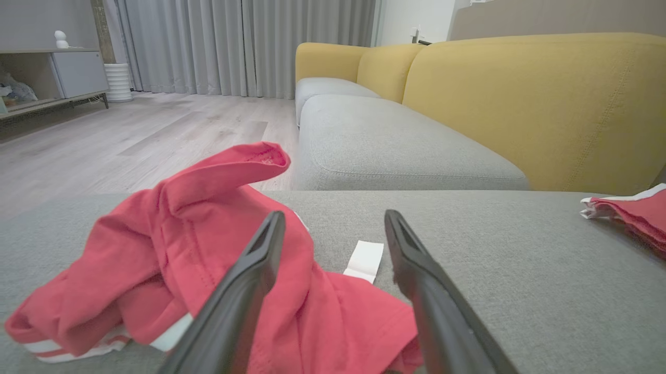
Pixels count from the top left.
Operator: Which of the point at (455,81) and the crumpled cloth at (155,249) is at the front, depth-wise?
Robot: Should be the crumpled cloth at (155,249).
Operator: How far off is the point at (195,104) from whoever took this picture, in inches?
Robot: I'd say 103.1 in.
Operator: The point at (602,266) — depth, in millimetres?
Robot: 242 mm, roughly.
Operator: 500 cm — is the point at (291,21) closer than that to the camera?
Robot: yes
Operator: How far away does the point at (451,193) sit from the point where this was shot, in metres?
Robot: Maybe 0.391 m.
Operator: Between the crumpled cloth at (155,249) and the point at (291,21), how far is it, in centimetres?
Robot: Around 358.4 cm, point to point.
